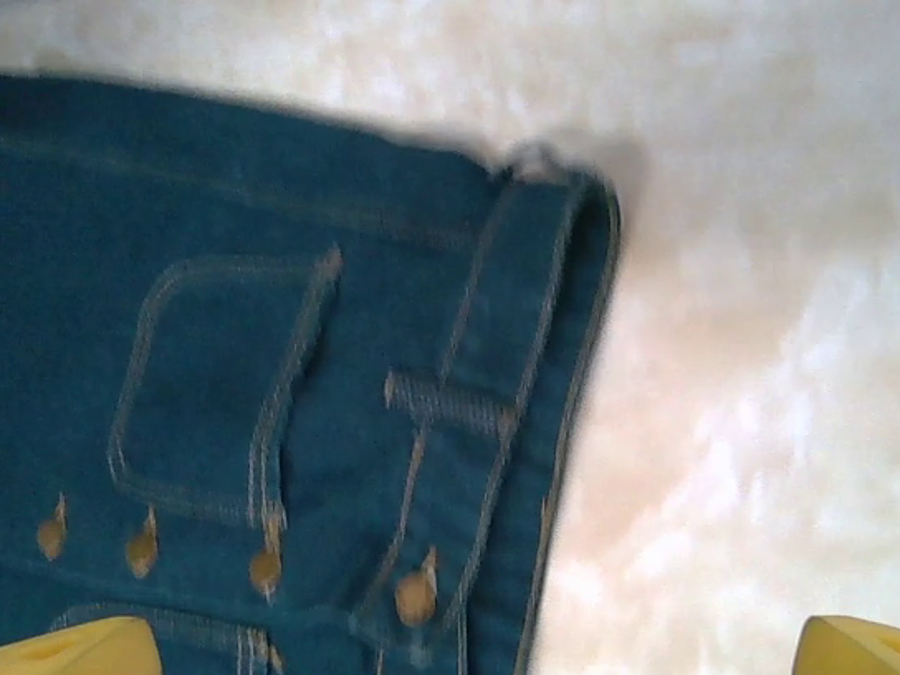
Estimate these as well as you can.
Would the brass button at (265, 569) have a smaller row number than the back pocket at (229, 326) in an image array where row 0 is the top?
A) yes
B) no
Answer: B
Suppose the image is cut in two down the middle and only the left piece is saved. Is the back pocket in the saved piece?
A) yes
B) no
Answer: A
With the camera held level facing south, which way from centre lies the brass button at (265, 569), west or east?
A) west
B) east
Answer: B
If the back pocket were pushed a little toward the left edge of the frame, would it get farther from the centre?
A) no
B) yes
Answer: B
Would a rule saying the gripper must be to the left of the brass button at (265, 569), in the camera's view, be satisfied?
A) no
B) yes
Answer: A
